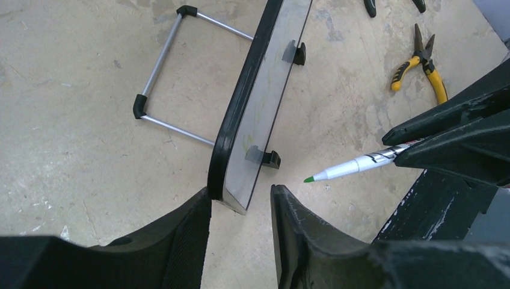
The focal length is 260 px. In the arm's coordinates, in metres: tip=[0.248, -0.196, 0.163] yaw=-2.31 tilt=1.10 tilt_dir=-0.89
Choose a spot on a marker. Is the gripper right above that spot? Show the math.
Marker: pixel (370, 161)
Where the gripper would land: (213, 199)
Gap right in the image ≈ 0.079 m
Gap up in the image ≈ 0.018 m
Image right, in the arm's axes = (cos(yaw), sin(yaw)) = (cos(-2.31), sin(-2.31)) = (-0.674, -0.739)
Image up, in the arm's axes = (-sin(yaw), cos(yaw)) = (0.739, -0.674)
Move = gap right · image right + gap up · image up = 0.079 · (-0.674, -0.739) + 0.018 · (0.739, -0.674) = (-0.040, -0.071) m
New position = tip + move = (0.248, -0.196) + (-0.040, -0.071) = (0.208, -0.267) m
Length of the move = √((-0.040)² + (-0.071)²) = 0.081 m
Lined up (within 0.02 m)? 0.081 ≥ 0.02, so no
